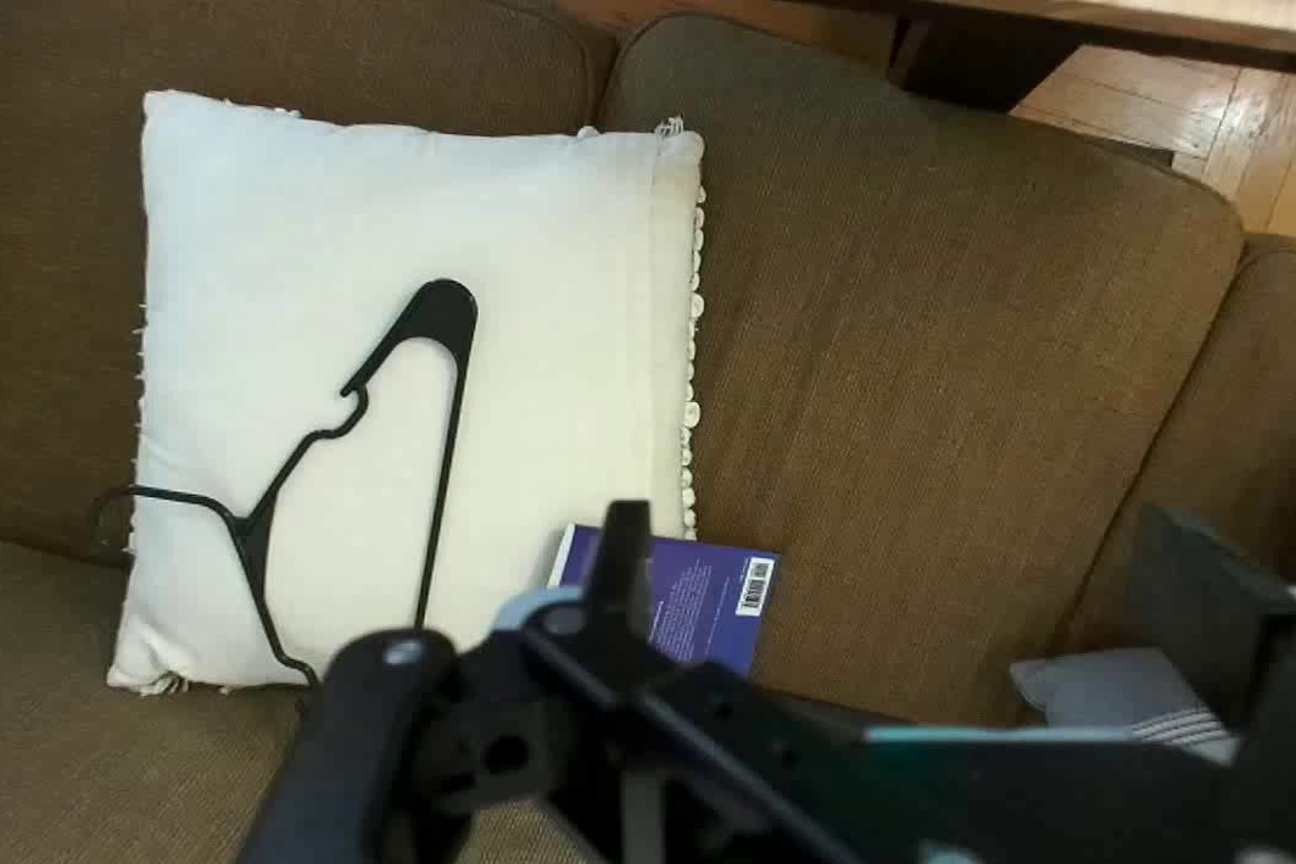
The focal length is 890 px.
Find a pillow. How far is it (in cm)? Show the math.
Location: (567, 329)
Endpoints: (141, 391), (694, 426)
Span in pixels = sqrt((694 - 141)**2 + (426 - 391)**2) = 554 px
Physical span ~ 40.5 cm
Distance = focal length * physical span / span in pixels = 890 * 40.5 / 554 = 65.1 cm
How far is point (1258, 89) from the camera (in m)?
1.128
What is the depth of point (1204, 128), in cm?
113.9
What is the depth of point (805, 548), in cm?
78.2
